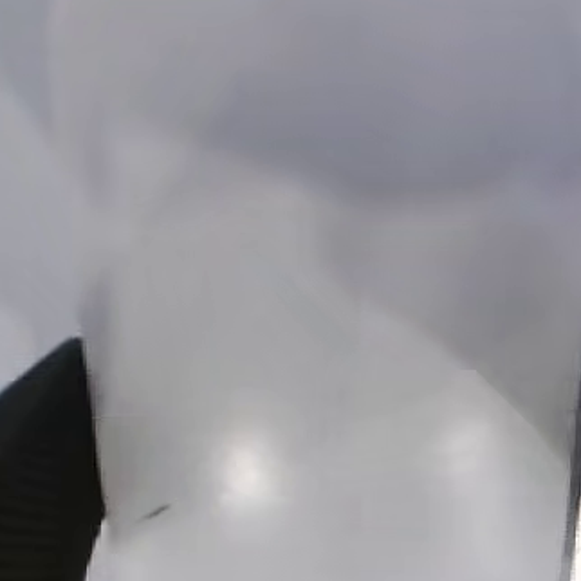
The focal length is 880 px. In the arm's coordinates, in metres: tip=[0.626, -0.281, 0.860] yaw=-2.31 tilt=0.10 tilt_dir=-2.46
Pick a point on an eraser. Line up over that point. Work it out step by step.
Eraser: at (334, 257)
Going straight down, the gripper lands at: (356, 389)
Gap right in the image ≈ -0.003 m
Gap up in the image ≈ 0.020 m
Image right, in the arm's axes = (cos(yaw), sin(yaw)) = (cos(-2.31), sin(-2.31)) = (-0.674, -0.739)
Image up, in the arm's axes = (-sin(yaw), cos(yaw)) = (0.739, -0.674)
Move = gap right × image right + gap up × image up = -0.003 × (-0.674, -0.739) + 0.020 × (0.739, -0.674) = (0.017, -0.011) m
Goal = tip + move = (0.626, -0.281) + (0.017, -0.011) = (0.643, -0.292) m
Distance to move = √(0.017² + (-0.011)²) = 0.02025 m
Lined up before moving (within 0.02 m)? 0.02025 ≥ 0.02, so no
